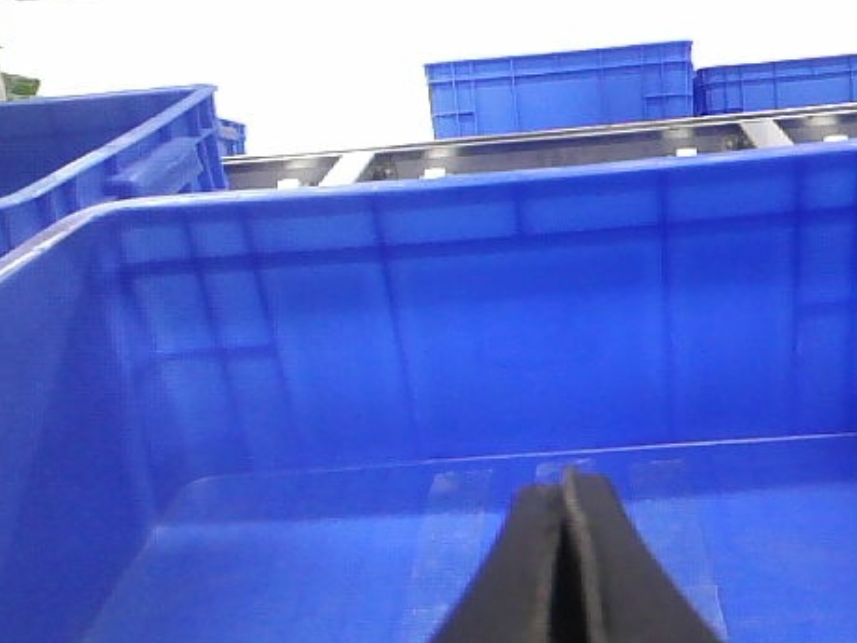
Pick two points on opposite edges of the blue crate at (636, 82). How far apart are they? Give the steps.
Actual span ≈ 42.2 cm
Edges: (430, 101), (692, 78)
Span in pixels = √((692 - 430)² + (101 - 78)²) = 263 px
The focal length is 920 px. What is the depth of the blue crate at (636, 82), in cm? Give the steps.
Distance from the camera = focal length · actual span / span in pixels = 920 · 42.2 / 263 = 147.6 cm
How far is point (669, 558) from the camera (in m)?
0.423
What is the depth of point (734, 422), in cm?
49.0
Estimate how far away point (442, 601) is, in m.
0.409
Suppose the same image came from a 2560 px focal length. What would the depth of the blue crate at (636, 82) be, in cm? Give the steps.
Distance from the camera = focal length · actual span / span in pixels = 2560 · 42.2 / 263 = 410.8 cm
